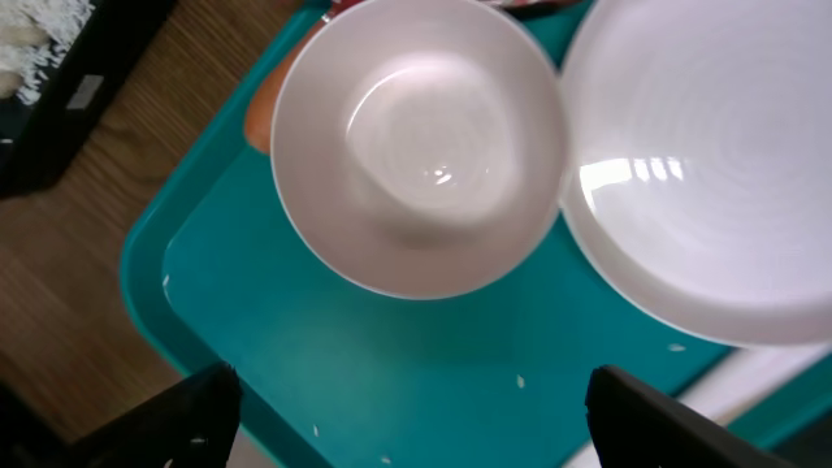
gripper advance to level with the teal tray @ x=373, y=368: 10.7 cm.
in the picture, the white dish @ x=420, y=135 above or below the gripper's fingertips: Above.
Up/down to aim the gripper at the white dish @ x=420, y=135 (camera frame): Up.
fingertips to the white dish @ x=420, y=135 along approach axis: 13.1 cm.
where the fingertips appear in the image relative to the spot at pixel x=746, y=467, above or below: Above.
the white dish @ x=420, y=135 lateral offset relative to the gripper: Right 0.3 cm.
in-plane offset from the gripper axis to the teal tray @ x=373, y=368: Left 2.2 cm and down 9.2 cm.
